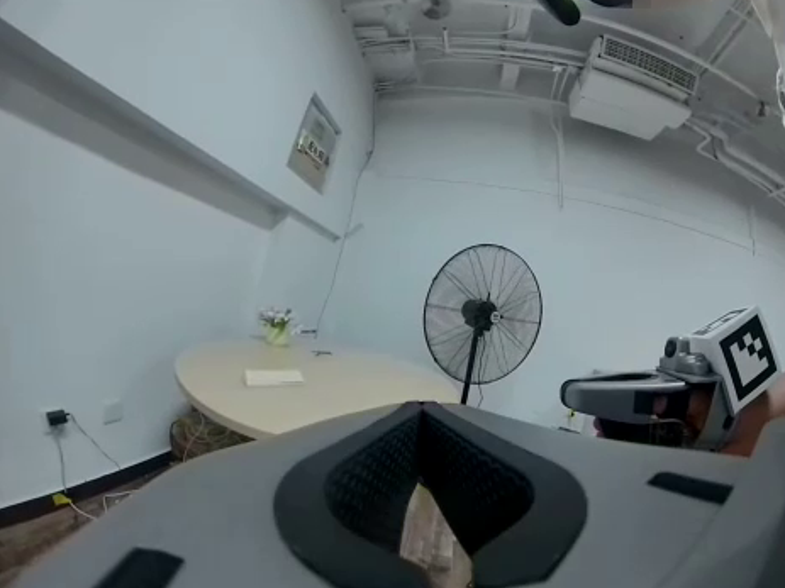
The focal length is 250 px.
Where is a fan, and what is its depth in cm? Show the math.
Pixel: (482, 304)
Endpoints: (429, 348), (535, 280)
Size in the image = sqrt((535 - 429)**2 + (348 - 280)**2) = 126 px
Physical size ~ 70.3 cm
Depth = focal length * physical size / size in the image = 250 * 70.3 / 126 = 139.5 cm
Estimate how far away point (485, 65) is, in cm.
198.2
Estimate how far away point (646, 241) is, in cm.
185.6
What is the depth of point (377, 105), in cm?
229.9
